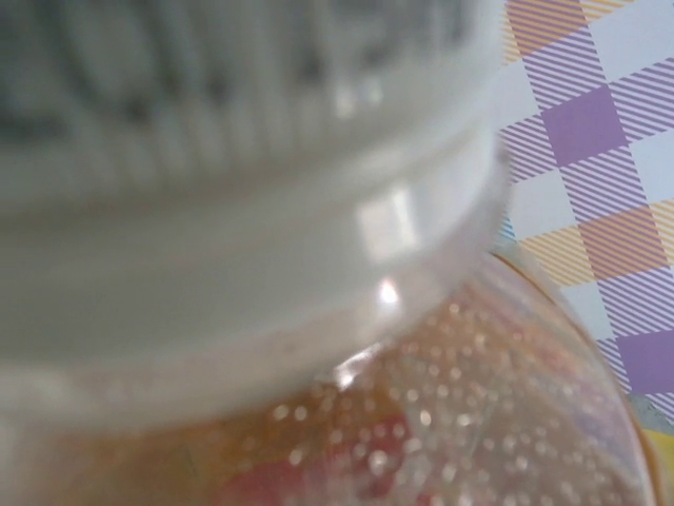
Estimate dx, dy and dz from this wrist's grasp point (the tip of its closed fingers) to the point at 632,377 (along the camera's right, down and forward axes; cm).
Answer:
(43.8, 14.4, 50.2)

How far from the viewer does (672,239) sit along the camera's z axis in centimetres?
55.0

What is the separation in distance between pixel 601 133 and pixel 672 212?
140 mm

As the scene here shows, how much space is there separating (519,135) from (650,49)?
181 millimetres

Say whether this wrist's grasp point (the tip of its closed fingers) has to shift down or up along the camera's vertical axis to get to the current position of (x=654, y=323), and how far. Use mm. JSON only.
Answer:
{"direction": "down", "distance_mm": 61}

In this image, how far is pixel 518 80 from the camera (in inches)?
24.52

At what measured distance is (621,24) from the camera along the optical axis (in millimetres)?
549

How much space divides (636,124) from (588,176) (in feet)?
0.279

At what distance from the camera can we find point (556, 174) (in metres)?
0.614

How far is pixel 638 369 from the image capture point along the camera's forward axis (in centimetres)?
58.9

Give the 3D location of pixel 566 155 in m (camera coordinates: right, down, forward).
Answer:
(0.346, -0.146, 0.604)

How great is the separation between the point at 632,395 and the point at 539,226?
0.279m

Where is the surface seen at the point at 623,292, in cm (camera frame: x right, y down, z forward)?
(42.0, 5.5, 58.7)

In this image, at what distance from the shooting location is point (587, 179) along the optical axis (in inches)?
23.39

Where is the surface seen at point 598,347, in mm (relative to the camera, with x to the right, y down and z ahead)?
(400, 139, 612)

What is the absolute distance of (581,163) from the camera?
59.5 centimetres

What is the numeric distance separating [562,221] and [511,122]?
0.560ft

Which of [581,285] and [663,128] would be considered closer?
[663,128]

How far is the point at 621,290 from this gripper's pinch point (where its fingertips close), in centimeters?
64.8

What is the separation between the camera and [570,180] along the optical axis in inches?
23.81

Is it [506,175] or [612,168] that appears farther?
[506,175]

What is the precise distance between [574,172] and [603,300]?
0.635 ft

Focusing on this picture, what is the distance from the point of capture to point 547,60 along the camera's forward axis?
60.0 centimetres
